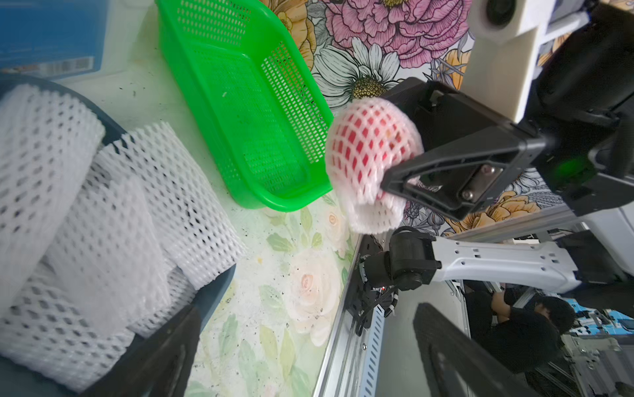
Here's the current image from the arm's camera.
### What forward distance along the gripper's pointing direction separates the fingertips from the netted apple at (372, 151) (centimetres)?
7.7

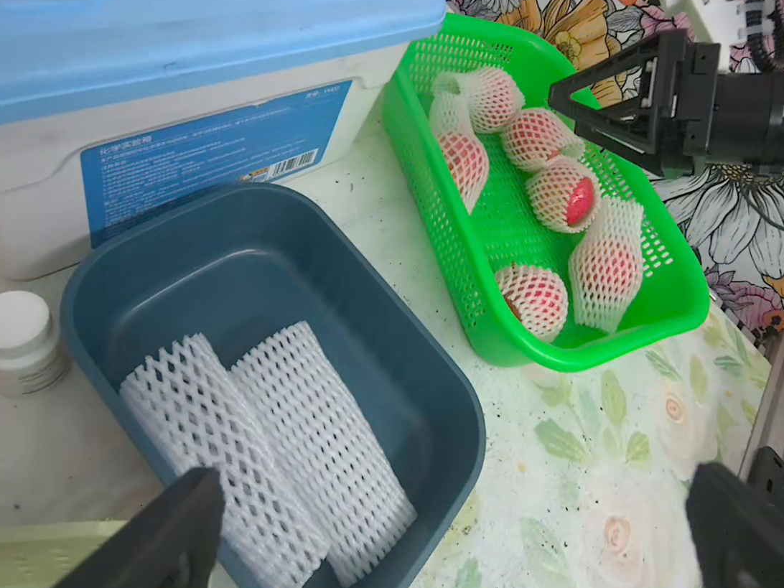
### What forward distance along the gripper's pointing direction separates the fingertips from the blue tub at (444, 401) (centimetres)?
18.9

